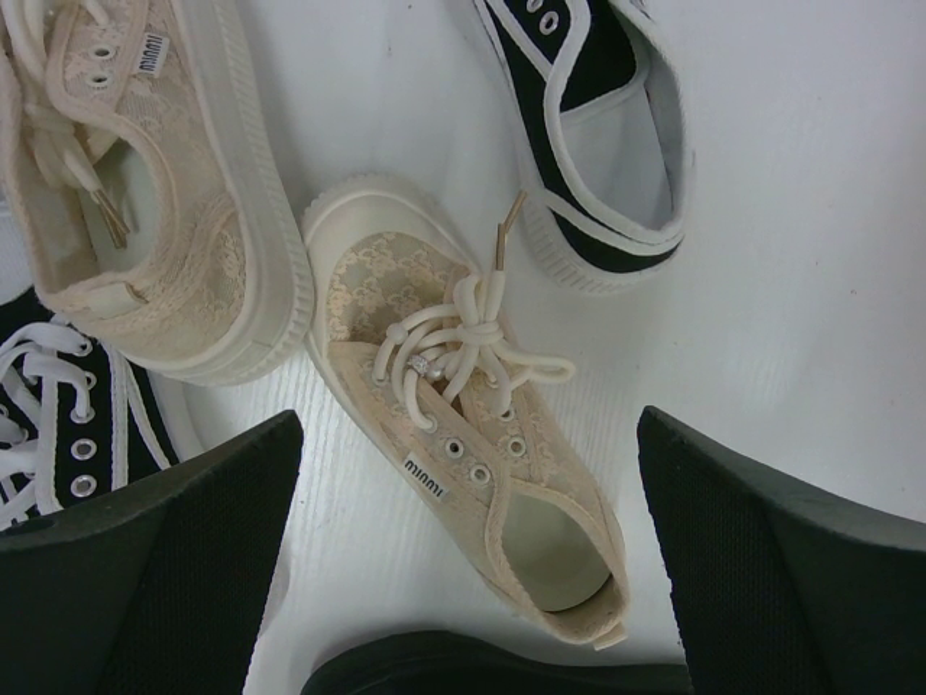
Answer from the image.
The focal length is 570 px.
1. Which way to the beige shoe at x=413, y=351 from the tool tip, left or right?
left
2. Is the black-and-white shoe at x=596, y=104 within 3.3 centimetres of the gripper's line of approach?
no
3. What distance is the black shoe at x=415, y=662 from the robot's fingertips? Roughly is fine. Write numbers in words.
twenty-one centimetres
